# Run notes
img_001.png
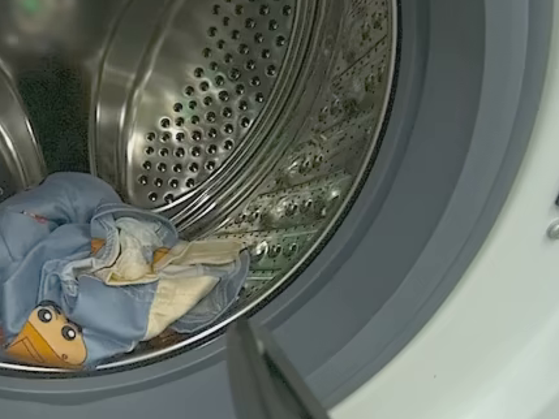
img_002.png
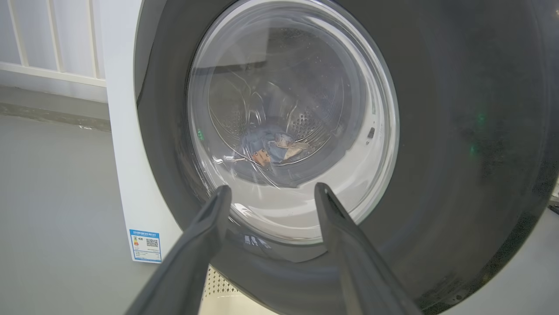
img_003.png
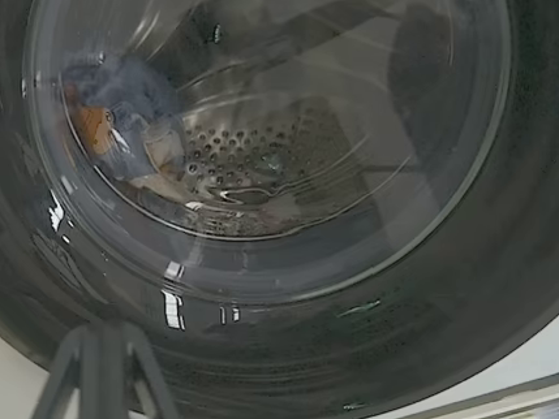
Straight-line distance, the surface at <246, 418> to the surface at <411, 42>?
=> 273 mm
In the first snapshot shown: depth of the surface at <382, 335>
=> 288 mm
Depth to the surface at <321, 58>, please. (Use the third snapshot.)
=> 430 mm
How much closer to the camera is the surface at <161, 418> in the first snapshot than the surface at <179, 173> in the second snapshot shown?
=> 73 mm
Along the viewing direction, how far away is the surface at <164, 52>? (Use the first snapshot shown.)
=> 502 mm
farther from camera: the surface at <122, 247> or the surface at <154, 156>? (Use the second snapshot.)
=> the surface at <122, 247>
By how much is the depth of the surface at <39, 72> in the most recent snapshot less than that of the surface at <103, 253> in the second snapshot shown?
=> 136 mm
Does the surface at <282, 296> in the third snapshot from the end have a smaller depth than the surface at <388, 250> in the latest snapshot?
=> yep
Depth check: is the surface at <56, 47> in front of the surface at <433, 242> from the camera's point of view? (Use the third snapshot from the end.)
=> nope
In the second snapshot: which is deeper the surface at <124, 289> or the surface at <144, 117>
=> the surface at <124, 289>
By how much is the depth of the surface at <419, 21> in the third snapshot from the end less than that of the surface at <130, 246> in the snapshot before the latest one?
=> 241 mm
